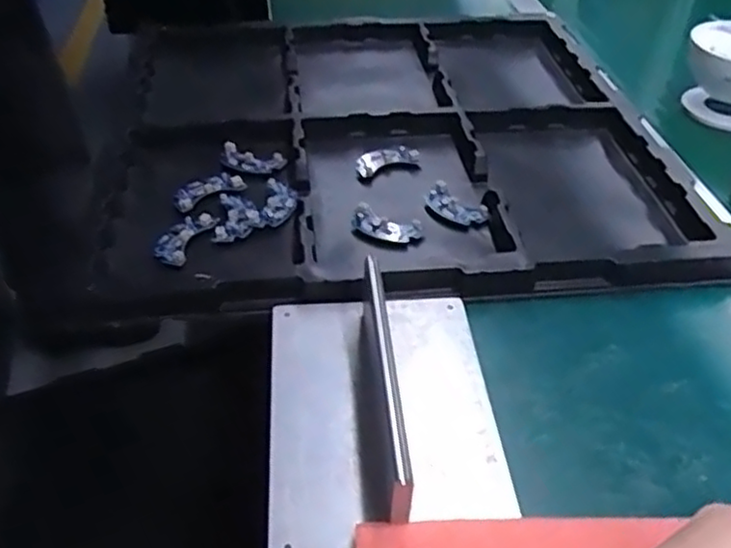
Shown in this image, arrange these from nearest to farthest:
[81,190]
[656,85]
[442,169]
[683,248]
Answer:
[683,248], [442,169], [81,190], [656,85]

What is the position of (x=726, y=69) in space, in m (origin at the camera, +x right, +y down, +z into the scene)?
(0.364, -0.205, 0.700)

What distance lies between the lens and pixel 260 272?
502mm

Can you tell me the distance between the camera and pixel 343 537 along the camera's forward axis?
36.2cm

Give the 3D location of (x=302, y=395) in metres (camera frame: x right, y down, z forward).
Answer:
(-0.041, 0.080, 0.442)

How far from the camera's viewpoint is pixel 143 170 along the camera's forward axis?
64.4 cm

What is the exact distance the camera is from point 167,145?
0.66 meters

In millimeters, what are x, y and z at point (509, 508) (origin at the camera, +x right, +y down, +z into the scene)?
(83, 134, 383)

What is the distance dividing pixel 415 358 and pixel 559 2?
89.4 centimetres

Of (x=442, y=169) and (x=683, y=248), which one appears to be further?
(x=442, y=169)

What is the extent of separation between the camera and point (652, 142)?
65.6cm

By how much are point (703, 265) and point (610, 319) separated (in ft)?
0.30

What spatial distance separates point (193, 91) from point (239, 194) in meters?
0.21

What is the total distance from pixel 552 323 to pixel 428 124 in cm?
28.3

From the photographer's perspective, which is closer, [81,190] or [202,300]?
[202,300]

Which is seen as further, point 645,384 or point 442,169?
point 442,169

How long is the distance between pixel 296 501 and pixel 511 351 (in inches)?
7.44

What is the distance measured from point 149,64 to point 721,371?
2.180 feet

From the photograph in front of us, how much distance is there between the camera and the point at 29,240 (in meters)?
1.34

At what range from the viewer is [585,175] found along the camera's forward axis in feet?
2.19

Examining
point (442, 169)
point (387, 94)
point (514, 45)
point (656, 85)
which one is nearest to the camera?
point (442, 169)

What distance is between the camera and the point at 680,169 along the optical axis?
623mm

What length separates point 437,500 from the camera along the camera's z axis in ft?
1.26
